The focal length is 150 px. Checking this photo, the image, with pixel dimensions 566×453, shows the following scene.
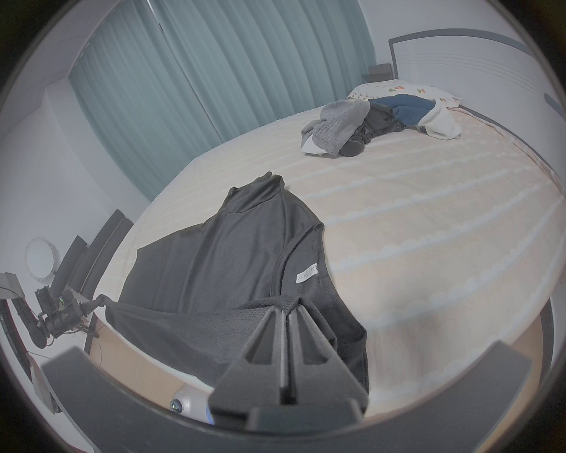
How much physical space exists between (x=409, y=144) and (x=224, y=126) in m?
1.578

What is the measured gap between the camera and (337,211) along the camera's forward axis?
242mm

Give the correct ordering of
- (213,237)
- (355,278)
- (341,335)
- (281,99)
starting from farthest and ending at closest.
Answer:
(281,99) > (213,237) > (355,278) > (341,335)

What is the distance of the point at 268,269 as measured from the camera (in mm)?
213

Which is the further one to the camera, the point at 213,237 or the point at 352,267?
the point at 213,237

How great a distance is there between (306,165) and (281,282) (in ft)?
0.975

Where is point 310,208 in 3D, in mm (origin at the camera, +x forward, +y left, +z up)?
(267, -49, 32)

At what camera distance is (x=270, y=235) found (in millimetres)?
254

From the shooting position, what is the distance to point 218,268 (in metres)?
0.247

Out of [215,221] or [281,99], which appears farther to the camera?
[281,99]

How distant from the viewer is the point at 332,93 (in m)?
1.098

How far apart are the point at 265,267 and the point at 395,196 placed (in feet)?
0.780

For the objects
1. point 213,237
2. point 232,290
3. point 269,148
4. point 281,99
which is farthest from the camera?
point 281,99

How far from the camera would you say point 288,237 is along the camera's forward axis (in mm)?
233

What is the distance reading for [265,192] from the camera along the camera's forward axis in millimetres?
314

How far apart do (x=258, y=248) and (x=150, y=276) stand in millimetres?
321

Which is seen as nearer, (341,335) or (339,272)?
(341,335)

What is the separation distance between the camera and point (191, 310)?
0.207m

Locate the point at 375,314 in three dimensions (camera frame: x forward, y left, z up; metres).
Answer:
(0.130, -0.096, -0.091)

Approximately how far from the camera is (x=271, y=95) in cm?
111.9

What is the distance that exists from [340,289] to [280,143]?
0.586 meters

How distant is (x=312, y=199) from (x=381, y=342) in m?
0.241

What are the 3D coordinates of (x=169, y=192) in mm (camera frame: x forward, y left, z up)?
(798, 691, 208)
